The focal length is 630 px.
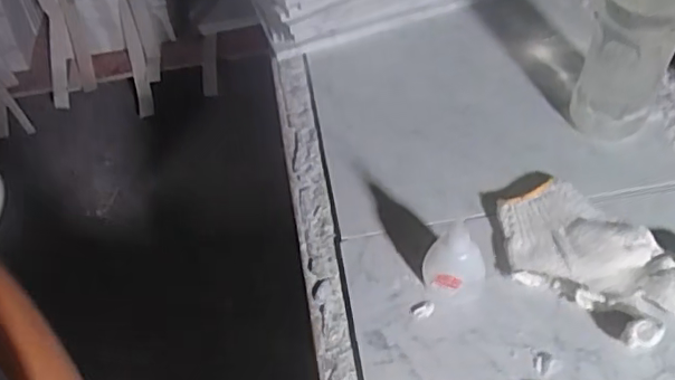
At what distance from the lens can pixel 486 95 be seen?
0.622 m

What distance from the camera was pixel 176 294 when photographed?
164.1 cm

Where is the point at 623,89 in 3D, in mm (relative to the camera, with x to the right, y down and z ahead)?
(244, -85, 545)

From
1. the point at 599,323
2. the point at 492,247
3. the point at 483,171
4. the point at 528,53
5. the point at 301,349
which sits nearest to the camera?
the point at 599,323

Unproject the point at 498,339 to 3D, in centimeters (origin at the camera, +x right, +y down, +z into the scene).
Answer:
(11.9, 11.1, 46.1)

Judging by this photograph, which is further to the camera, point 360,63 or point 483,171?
point 360,63

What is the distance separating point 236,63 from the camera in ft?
5.448

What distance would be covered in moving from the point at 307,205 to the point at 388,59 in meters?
0.194

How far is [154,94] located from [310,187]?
1.227 meters

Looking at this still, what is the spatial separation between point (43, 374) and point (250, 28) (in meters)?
1.391

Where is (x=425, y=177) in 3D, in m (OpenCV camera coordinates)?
(0.078, -0.011, 0.562)

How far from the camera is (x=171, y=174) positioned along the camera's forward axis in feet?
5.620

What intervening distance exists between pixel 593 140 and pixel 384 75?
0.213 m

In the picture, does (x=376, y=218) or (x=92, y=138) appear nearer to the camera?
(x=376, y=218)

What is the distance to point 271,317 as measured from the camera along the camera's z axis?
1.649 metres

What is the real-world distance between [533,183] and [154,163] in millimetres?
1369

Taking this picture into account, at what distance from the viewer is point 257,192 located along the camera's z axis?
172.6cm

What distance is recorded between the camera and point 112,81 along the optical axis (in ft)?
5.568

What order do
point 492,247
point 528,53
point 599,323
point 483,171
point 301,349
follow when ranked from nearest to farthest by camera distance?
point 599,323
point 492,247
point 483,171
point 528,53
point 301,349

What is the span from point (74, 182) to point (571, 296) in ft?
4.875

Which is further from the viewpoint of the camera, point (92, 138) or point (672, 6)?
point (92, 138)

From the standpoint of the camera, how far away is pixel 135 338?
63.08 inches

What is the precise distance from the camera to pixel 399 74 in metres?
0.654
